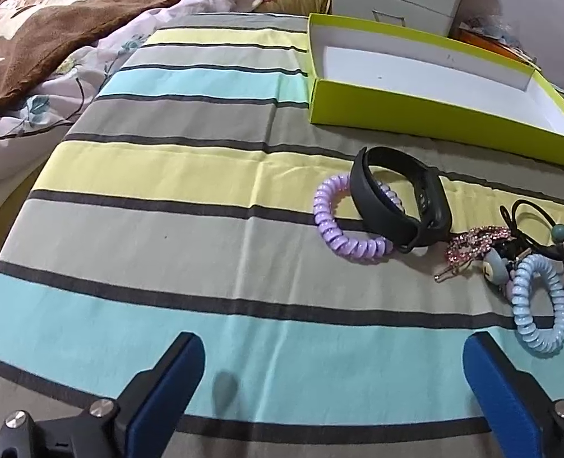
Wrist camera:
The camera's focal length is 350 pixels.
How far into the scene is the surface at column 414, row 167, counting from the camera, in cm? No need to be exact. about 19 centimeters
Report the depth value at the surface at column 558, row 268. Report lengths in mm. about 167 millimeters
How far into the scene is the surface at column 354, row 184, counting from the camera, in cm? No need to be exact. about 17 centimeters
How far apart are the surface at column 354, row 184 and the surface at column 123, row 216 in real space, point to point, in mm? about 123 millimeters
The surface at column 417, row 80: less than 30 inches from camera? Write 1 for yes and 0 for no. 1
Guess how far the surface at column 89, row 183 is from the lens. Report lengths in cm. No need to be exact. about 18 centimeters
